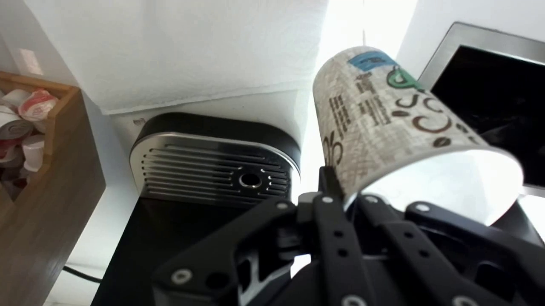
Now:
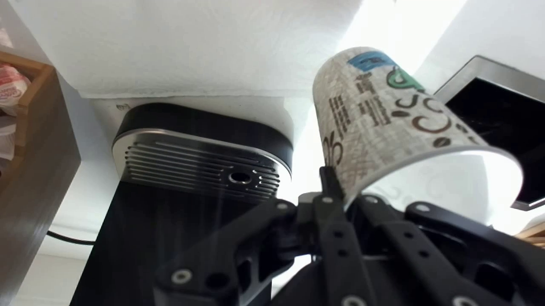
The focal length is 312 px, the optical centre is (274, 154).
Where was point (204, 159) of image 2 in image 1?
[214, 161]
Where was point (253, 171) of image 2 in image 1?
[262, 170]
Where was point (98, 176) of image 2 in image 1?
[119, 200]
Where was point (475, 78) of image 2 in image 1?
[460, 46]
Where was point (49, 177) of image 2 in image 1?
[74, 192]
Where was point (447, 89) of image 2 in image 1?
[435, 61]
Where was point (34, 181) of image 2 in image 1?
[59, 192]
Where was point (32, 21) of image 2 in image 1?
[60, 45]
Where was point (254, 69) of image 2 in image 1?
[250, 66]
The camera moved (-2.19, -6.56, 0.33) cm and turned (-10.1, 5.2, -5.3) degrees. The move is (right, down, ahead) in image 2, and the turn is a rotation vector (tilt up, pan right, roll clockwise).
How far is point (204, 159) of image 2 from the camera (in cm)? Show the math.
Match in image 1: (214, 161)
Lens distortion: small
Corrected for the turn = (214, 161) rotated by (10.1, -5.2, 5.3) degrees = (185, 98)
Parallax in y = 98 - 159 = -61 px
Pixels from centre = 98 - 154 = -56 px
Depth = (focal length × move down - pixels from centre × move ahead) / parallax = (312 × (-6.56) - (-56) × 0.33) / (-61) = (-2046.72 - (-18.48)) / (-61) = -2028.24 / (-61) = 33.2 cm
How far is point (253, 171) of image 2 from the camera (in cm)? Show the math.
Match in image 1: (262, 170)
Lens distortion: small
Corrected for the turn = (262, 170) rotated by (10.1, -5.2, 5.3) degrees = (234, 112)
Parallax in y = 112 - 171 = -59 px
Pixels from centre = 112 - 154 = -42 px
Depth = (focal length × move down - pixels from centre × move ahead) / parallax = (312 × (-6.56) - (-42) × 0.33) / (-59) = (-2046.72 - (-13.86)) / (-59) = -2032.86 / (-59) = 34.5 cm
